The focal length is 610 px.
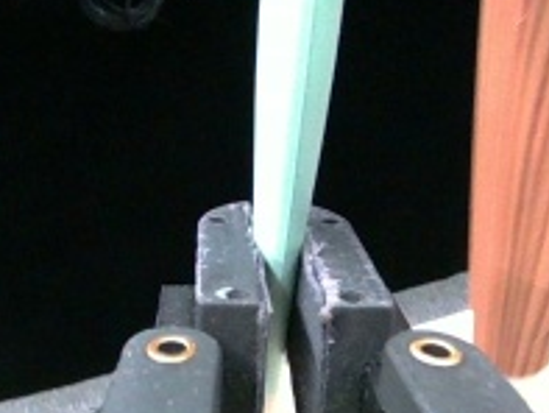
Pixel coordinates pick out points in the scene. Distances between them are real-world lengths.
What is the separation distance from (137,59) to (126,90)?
0.056 m

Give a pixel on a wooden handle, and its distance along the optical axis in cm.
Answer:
(539, 110), 10.2 cm

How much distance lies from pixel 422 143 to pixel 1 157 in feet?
2.598

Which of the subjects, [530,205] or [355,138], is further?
[355,138]

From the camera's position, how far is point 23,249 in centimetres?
109.7

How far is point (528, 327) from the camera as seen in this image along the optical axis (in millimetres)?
120

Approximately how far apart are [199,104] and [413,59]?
40.1cm

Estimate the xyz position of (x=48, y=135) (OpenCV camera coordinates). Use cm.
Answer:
(-39.1, -12.3, 101.4)

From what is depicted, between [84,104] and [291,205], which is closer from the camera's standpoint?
[291,205]

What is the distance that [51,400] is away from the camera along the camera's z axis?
1239 mm

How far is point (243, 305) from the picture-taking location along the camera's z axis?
79 millimetres

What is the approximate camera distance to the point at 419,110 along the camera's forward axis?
1.191 meters

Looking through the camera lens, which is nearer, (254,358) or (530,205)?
(254,358)

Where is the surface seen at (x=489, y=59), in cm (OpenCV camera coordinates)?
(3.5, -2.4, 10.4)

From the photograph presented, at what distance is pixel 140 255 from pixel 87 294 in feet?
0.446

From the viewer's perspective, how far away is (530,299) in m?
0.117

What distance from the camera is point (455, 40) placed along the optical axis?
1.149 metres

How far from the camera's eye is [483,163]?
0.111 meters
